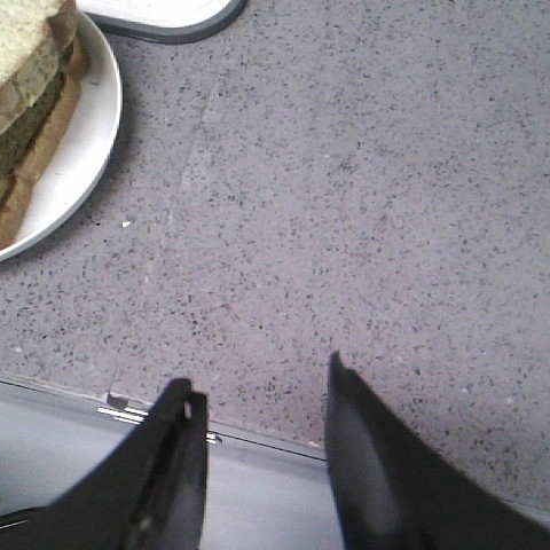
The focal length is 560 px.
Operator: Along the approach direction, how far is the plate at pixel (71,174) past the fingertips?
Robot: The plate at pixel (71,174) is 19.2 centimeters ahead.
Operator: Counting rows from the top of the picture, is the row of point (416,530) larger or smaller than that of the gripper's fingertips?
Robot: The row number is larger for point (416,530).
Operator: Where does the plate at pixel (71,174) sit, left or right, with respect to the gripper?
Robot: Left, that's it.
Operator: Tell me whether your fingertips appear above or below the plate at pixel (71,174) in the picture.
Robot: The fingertips appear below the plate at pixel (71,174) in the picture.
